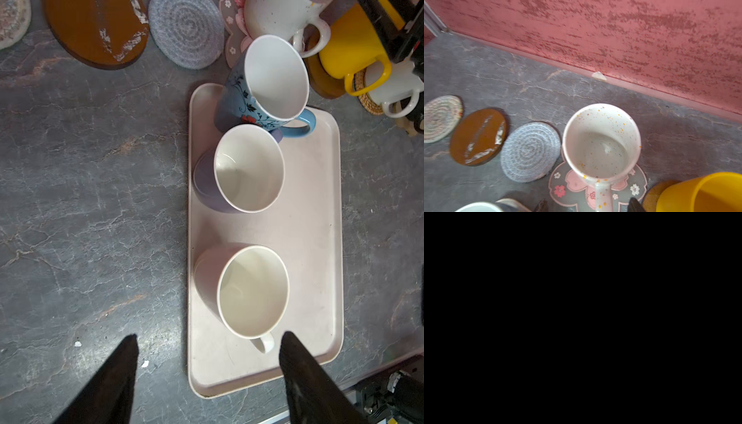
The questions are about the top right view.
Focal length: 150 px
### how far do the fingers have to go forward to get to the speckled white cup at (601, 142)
Approx. 16.6 centimeters.

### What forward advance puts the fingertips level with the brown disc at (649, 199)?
Approx. 9.0 centimeters.

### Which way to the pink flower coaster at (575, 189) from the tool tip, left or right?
Left.

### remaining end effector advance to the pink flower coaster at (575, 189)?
Approx. 11.0 centimeters.

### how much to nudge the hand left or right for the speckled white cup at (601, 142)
2.9 centimeters right.

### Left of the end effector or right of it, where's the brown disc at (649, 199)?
Right.

